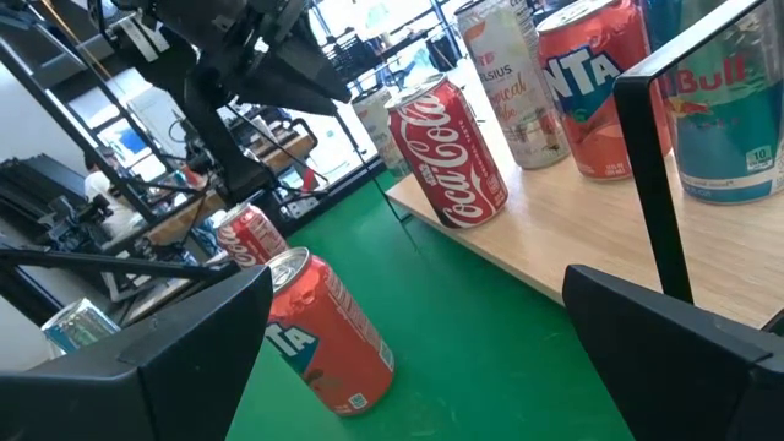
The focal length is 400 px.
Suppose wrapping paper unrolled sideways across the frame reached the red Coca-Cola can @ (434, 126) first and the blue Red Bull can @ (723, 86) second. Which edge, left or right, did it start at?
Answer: left
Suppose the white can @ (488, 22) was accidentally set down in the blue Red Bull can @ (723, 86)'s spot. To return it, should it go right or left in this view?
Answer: left
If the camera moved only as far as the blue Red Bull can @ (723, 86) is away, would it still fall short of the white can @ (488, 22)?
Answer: yes
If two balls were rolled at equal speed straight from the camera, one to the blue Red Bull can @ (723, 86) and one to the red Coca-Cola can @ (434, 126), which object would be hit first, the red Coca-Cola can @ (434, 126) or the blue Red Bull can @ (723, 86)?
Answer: the blue Red Bull can
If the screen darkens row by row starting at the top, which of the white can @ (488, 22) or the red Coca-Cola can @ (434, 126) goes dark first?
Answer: the white can
